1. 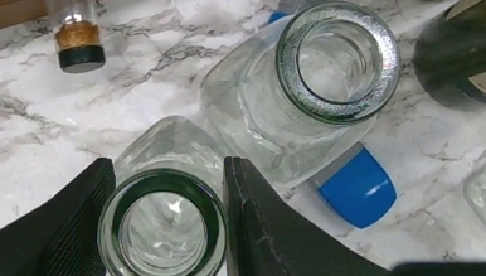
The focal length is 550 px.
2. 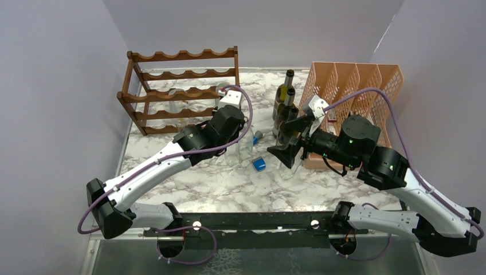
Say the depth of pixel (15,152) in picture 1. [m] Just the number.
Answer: 0.369
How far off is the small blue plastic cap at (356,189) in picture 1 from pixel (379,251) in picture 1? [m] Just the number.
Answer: 0.053
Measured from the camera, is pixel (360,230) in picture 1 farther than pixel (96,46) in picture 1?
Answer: Yep.
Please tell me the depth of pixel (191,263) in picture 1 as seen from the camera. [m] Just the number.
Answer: 0.121
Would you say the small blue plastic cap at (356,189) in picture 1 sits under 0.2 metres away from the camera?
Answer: Nope.
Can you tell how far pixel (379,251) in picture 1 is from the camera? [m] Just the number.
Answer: 0.388
